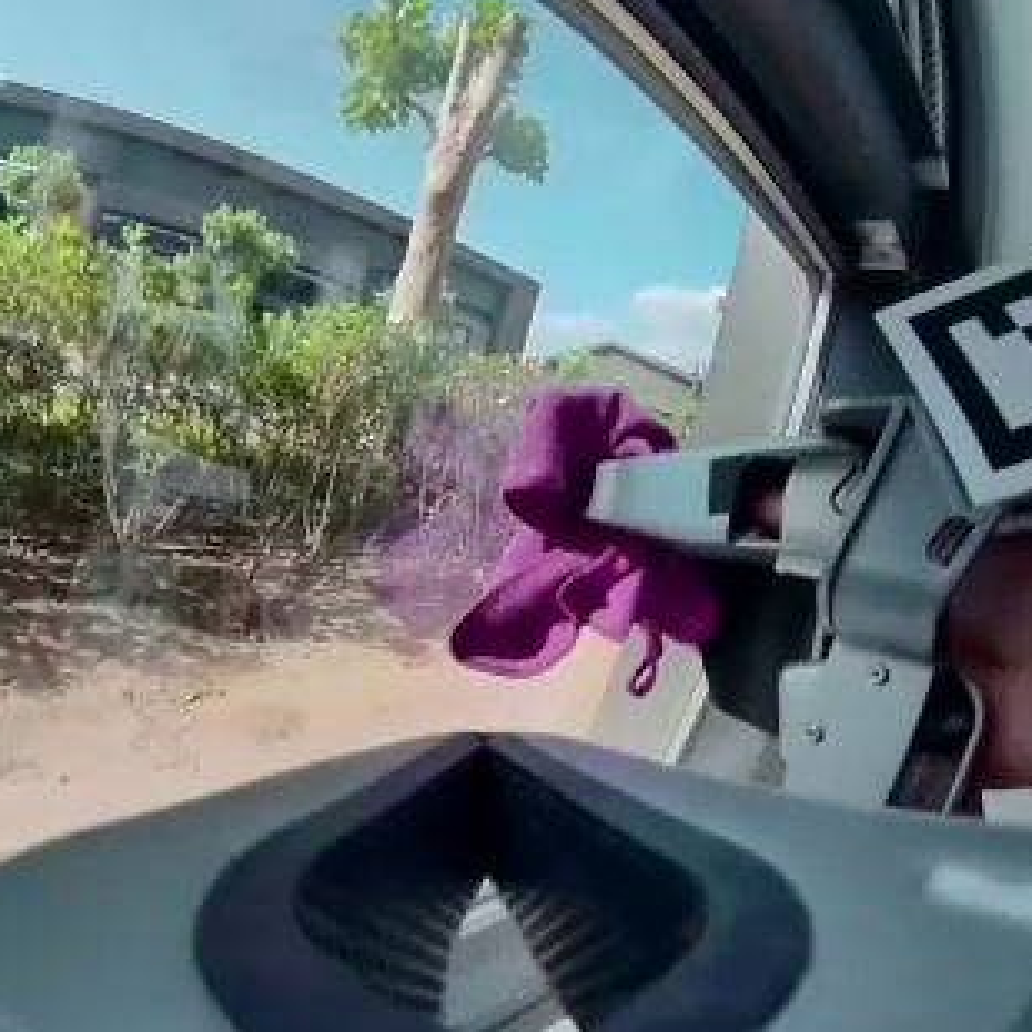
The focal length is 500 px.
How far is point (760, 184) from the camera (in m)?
0.294
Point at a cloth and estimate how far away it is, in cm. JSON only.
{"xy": [570, 547], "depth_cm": 20.5}
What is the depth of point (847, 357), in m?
0.366
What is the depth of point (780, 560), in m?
0.138
